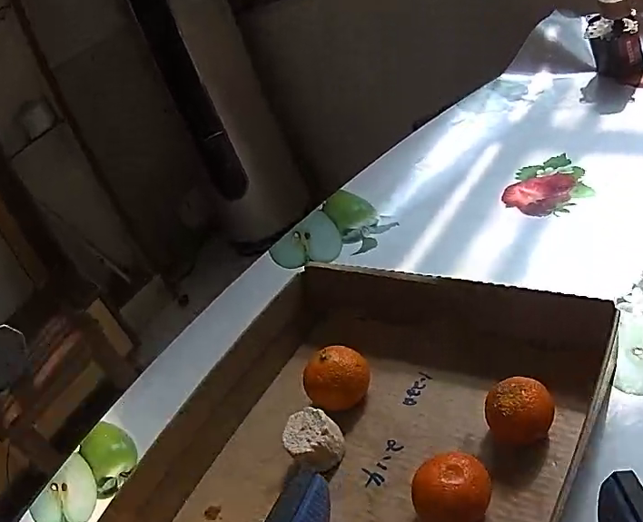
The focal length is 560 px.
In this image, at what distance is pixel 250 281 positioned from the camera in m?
0.402

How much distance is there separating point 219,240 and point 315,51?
852mm

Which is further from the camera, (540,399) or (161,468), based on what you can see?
(161,468)

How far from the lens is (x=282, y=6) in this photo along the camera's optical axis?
1.780m

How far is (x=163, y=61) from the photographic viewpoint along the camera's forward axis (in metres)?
1.747

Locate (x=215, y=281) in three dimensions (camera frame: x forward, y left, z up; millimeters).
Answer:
(2076, 400, -71)

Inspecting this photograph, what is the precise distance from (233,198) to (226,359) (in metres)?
1.732

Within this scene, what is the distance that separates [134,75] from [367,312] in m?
1.803

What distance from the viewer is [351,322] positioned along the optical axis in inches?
13.67

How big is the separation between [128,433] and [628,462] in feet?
0.972

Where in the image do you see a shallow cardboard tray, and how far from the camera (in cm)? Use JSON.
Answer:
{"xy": [561, 434], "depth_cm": 22.6}

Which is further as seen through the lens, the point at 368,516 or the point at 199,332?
the point at 199,332

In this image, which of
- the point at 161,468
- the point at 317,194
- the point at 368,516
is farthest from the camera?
the point at 317,194

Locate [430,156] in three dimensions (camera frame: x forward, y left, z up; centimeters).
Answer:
(48.1, -9.4, 9.3)

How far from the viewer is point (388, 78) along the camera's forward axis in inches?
66.08

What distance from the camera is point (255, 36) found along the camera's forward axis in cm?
196.2

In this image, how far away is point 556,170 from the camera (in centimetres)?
41.1

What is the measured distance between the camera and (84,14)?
5.498 feet

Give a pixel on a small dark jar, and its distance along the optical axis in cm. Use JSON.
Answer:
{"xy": [618, 41], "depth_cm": 49.1}
